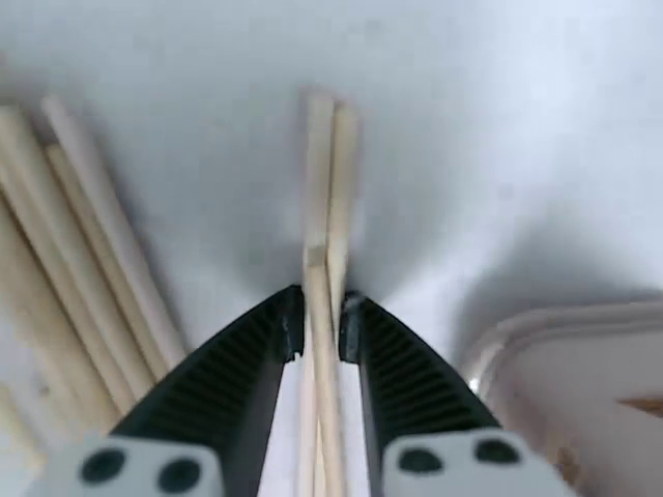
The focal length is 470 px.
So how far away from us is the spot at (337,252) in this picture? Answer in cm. 11.5 cm
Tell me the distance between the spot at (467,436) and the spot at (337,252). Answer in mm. 53 mm
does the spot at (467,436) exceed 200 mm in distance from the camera Nope
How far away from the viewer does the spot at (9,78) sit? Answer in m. 0.099 m
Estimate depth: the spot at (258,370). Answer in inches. 3.9 in
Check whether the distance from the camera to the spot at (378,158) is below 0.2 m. Yep
